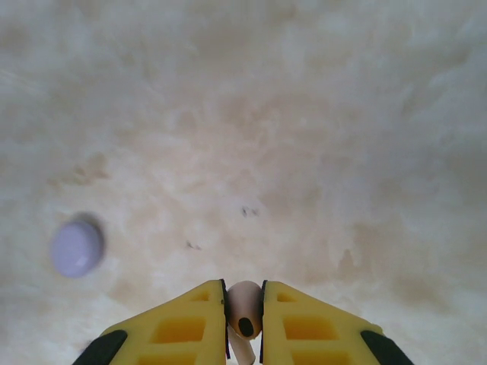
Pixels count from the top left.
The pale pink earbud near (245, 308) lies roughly 0.5 in from the fingertips.
